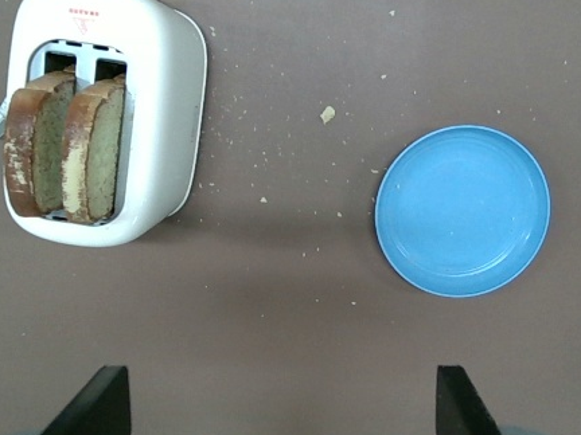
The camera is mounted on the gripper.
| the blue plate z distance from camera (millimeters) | 600 |
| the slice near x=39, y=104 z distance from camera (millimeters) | 366 |
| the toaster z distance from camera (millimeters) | 414 |
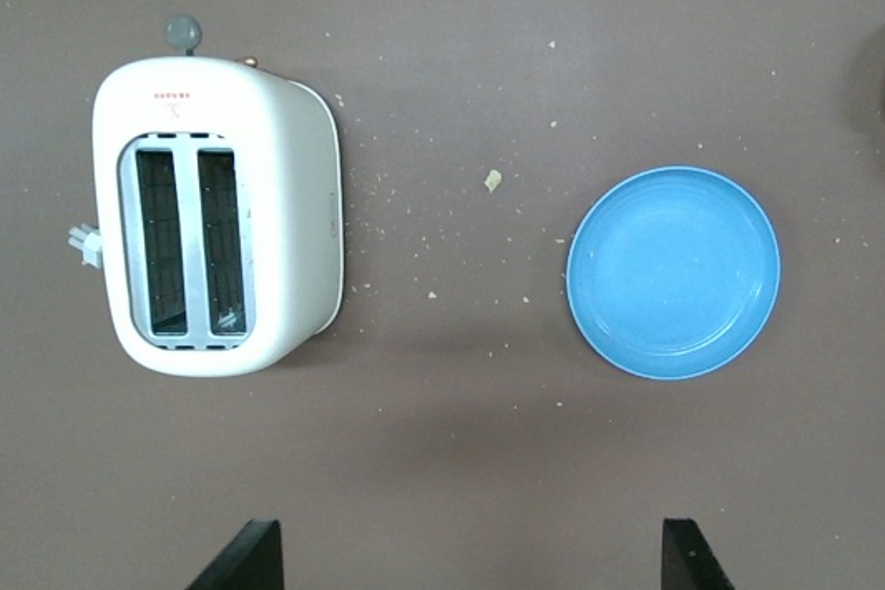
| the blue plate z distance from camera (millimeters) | 606 |
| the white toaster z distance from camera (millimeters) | 450 |
